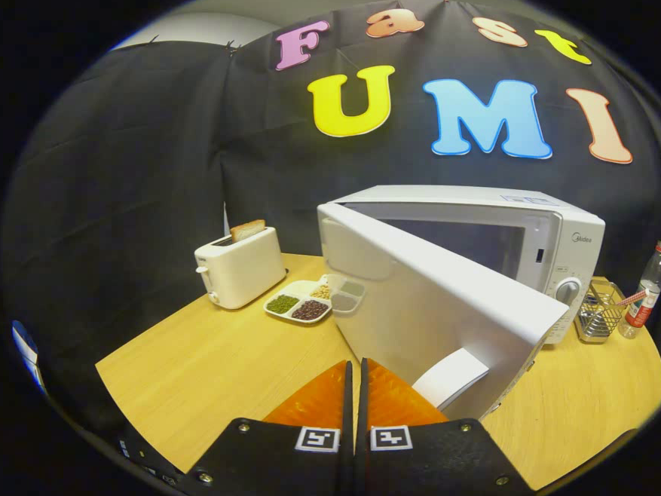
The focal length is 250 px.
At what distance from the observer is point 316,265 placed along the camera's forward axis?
727 mm

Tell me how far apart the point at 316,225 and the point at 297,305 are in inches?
15.64

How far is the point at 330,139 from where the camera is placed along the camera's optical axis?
2.376ft

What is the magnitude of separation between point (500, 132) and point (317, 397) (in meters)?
0.728

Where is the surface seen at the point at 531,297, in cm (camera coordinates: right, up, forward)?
(9.7, -2.6, 8.8)

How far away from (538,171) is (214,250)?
80.9cm

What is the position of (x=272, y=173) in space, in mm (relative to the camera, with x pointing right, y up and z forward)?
(-214, 308, 843)

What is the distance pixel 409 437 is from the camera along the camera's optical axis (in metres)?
0.054

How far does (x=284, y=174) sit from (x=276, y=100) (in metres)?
0.347

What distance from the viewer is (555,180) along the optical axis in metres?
0.410

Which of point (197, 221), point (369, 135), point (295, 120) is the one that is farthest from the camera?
point (197, 221)

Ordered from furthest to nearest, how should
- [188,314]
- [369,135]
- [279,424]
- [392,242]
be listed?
[369,135], [188,314], [392,242], [279,424]

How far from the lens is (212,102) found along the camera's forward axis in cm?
78.1

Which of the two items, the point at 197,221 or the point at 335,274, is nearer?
the point at 335,274

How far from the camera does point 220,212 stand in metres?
0.931

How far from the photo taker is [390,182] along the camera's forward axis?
0.686 m

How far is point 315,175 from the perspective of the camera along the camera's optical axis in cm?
78.2

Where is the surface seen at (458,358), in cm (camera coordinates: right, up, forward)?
(6.6, -6.6, 10.4)

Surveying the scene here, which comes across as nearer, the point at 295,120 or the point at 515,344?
the point at 515,344

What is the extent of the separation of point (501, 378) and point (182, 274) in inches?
38.00

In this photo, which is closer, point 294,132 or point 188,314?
point 188,314

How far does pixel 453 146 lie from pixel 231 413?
0.807 meters

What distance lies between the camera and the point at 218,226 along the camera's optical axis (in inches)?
36.60
